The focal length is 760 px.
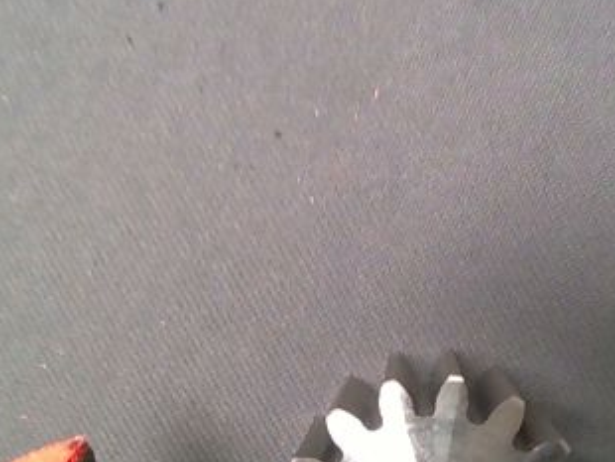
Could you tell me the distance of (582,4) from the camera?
0.121m

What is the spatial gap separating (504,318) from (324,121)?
44 mm

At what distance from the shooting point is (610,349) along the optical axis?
0.119 m

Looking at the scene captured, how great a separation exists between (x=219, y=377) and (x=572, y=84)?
75mm

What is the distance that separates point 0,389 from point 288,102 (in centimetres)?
6.7

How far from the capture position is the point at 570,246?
120 millimetres

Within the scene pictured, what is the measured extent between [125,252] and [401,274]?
0.045m

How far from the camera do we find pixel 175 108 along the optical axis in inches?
5.07

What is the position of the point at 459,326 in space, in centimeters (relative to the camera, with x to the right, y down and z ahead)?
(2.5, 1.6, 12.3)

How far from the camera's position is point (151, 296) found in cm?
12.9

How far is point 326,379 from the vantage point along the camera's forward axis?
125mm

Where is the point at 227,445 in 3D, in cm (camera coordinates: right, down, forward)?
(-1.3, 3.6, 12.8)

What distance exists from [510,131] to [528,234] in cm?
1.7

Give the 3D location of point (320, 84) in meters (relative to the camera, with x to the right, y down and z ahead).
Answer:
(0.002, -0.024, 0.126)

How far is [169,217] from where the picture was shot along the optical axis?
5.07 inches

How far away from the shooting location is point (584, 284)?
12.0 centimetres

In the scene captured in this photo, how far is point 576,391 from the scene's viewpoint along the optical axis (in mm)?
120

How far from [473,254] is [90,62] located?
2.75 inches
